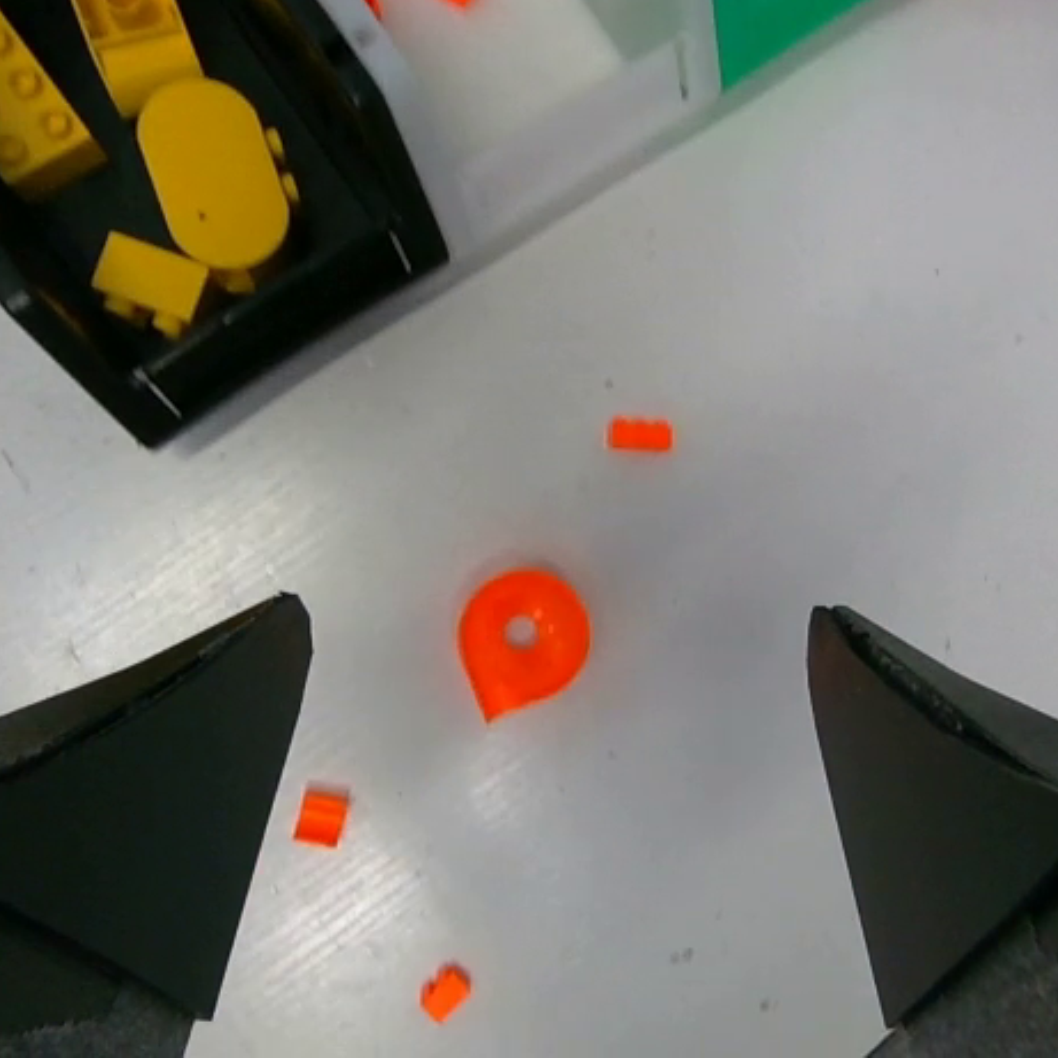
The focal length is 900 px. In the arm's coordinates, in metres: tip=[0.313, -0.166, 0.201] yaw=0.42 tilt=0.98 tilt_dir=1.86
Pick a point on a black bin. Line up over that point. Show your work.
Black bin: pixel (269, 317)
Spot straight below the gripper: (485, 603)
Gap right in the image ≈ -0.073 m
Gap up in the image ≈ 0.092 m
Image right, in the arm's axes = (cos(yaw), sin(yaw)) = (cos(0.42), sin(0.42)) = (0.913, 0.408)
Image up, in the arm's axes = (-sin(yaw), cos(yaw)) = (-0.408, 0.913)
Move = gap right * image right + gap up * image up = -0.073 * (0.913, 0.408) + 0.092 * (-0.408, 0.913) = (-0.104, 0.054) m
Goal = tip + move = (0.313, -0.166) + (-0.104, 0.054) = (0.209, -0.112) m
Distance to move = sqrt((-0.104)^2 + 0.054^2) = 0.117 m
Lined up before moving (within 0.02 m)? 0.117 >= 0.02, so no
